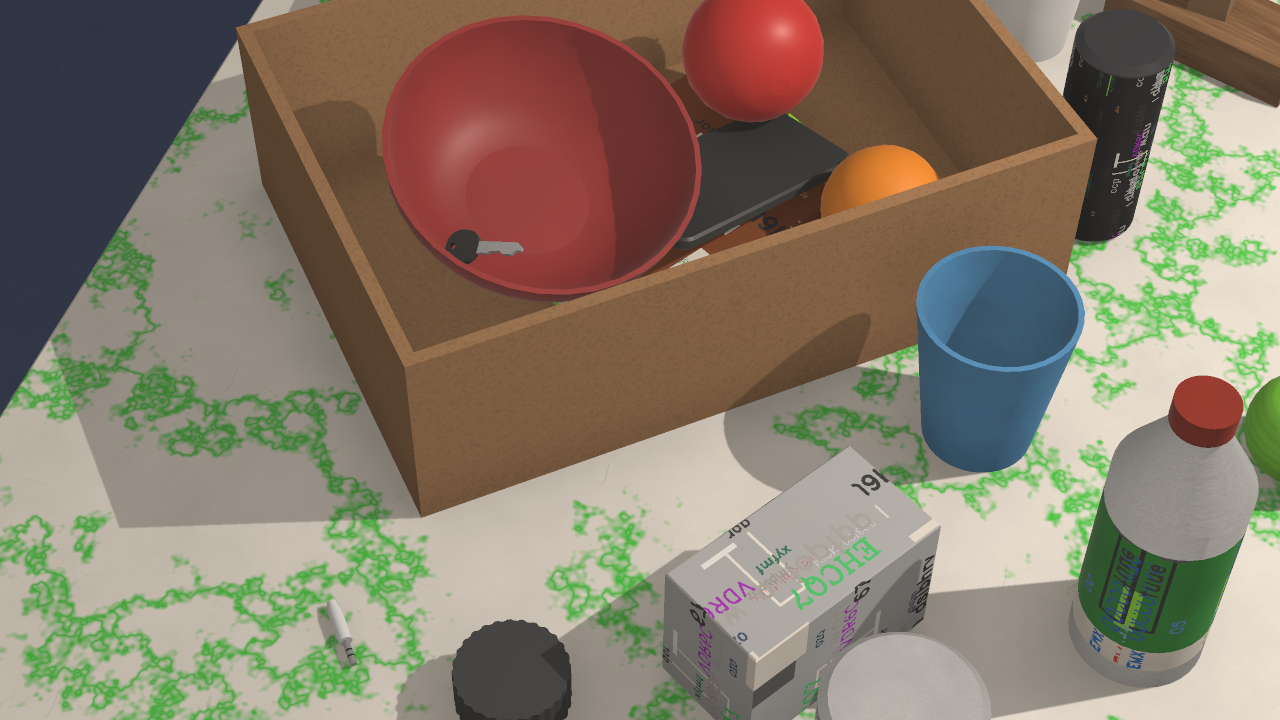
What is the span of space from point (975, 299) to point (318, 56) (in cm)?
38.4

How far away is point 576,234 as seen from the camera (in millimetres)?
1214

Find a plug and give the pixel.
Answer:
(341,629)

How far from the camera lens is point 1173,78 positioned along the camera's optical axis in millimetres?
1371

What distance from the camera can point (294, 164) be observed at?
1.18 meters

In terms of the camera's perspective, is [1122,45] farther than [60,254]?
No

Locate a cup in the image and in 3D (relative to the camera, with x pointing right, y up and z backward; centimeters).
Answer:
(992, 328), at (18.4, 1.6, -118.2)

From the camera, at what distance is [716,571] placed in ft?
3.41

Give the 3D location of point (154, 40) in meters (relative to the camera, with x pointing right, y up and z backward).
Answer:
(-0.582, 0.383, -2.712)

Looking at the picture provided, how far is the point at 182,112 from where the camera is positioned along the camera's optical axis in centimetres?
263.2

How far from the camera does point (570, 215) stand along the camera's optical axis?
1.22m

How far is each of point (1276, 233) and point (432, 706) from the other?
559 millimetres

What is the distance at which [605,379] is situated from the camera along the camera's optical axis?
1.14 meters

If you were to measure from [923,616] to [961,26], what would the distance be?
343mm

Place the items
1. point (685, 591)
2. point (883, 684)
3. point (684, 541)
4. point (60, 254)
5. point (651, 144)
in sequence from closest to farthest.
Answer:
1. point (883, 684)
2. point (685, 591)
3. point (684, 541)
4. point (651, 144)
5. point (60, 254)

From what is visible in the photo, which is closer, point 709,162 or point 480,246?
point 480,246

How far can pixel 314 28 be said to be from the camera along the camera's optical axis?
1.23 metres

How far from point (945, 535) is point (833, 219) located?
172 mm

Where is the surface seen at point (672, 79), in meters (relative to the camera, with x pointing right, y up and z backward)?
(0.020, 0.169, -1.363)
